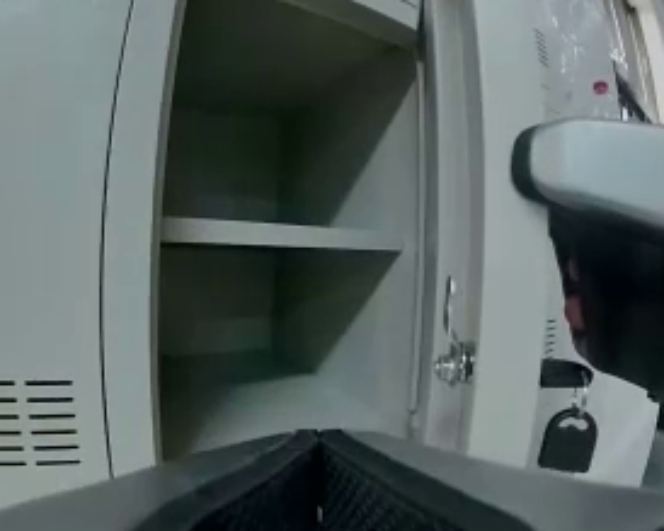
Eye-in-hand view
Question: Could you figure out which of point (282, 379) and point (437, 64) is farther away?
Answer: point (282, 379)

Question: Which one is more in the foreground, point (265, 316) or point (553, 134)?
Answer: point (553, 134)

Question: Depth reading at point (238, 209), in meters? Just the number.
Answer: 0.662

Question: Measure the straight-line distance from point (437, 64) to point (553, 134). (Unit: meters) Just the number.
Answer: 0.301

